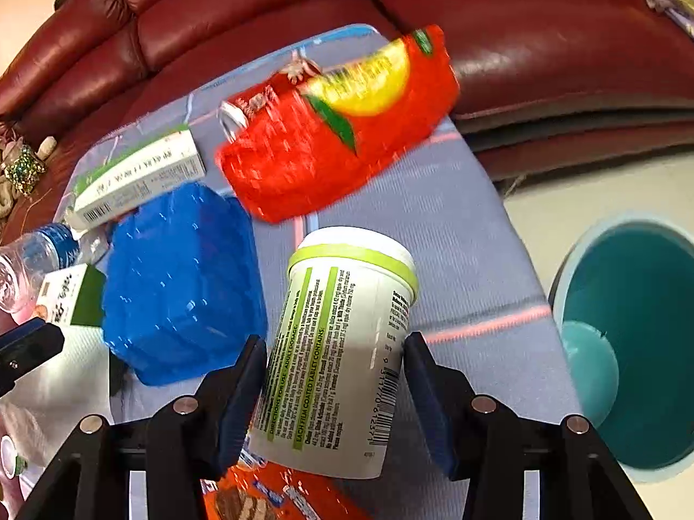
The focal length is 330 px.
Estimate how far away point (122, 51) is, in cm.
75.0
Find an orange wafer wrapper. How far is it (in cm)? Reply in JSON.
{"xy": [278, 519], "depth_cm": 13.4}
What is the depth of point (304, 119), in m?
0.191
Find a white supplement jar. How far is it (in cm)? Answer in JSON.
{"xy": [323, 414], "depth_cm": 9.2}
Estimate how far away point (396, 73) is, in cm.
19.4
